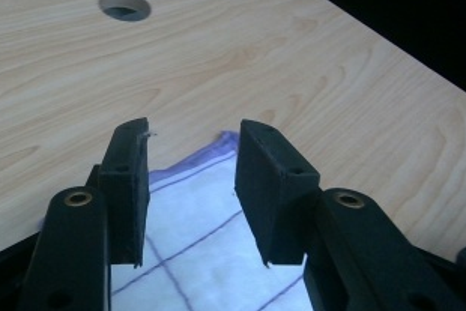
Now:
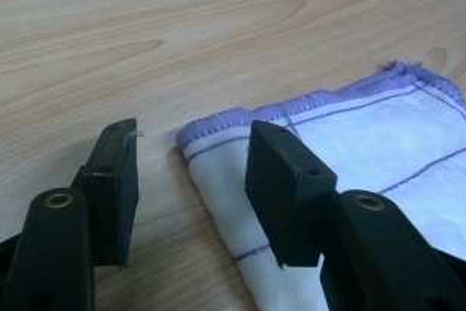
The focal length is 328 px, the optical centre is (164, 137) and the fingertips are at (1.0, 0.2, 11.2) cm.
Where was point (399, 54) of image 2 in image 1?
[234, 121]
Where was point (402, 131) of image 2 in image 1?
[214, 193]
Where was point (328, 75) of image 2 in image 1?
[172, 151]
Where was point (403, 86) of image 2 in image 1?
[225, 152]
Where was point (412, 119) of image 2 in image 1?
[223, 182]
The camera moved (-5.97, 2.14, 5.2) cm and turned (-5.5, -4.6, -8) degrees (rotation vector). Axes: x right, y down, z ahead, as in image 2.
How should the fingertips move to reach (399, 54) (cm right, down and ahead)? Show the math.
Same point in image 1: (234, 121)
Lens distortion: small
Corrected for the turn = (234, 121) rotated by (5.5, 4.6, 8) degrees = (267, 101)
Parallax in x = 267 - 399 = -132 px
Pixels from centre = 267 - 164 = 103 px
Depth = (focal length · move right - pixels from centre · move ahead) / parallax = (328 · (-5.97) - 103 · 5.2) / (-132) = (-1958.16 - 535.6) / (-132) = -2493.76 / (-132) = 18.9 cm
Right of the camera ≈ 13.7 cm
Down from the camera ≈ -4.8 cm
From the fingertips = (right, down, depth) - fingertips = (13.7, -4.8, 18.9) - (1.0, 0.2, 11.2) = (12.7, -5.0, 7.7) cm
If I closed now, would that point be between the fingertips? no
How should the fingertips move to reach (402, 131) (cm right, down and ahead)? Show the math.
Same point in image 1: (214, 193)
Lens distortion: small
Corrected for the turn = (214, 193) rotated by (5.5, 4.6, 8) degrees = (234, 170)
Parallax in x = 234 - 402 = -168 px
Pixels from centre = 234 - 164 = 70 px
Depth = (focal length · move right - pixels from centre · move ahead) / parallax = (328 · (-5.97) - 70 · 5.2) / (-168) = (-1958.16 - 364) / (-168) = -2322.16 / (-168) = 13.8 cm
Right of the camera = (x - centre x) · depth / focal length = (402 - 164) · 13.8 / 328 = 10.0 cm
Down from the camera = (y - centre y) · depth / focal length = (131 - 137) · 13.8 / 328 = -0.3 cm
From the fingertips = (right, down, depth) - fingertips = (10.0, -0.3, 13.8) - (1.0, 0.2, 11.2) = (9.0, -0.5, 2.6) cm
If I closed now, would that point be between the fingertips? no
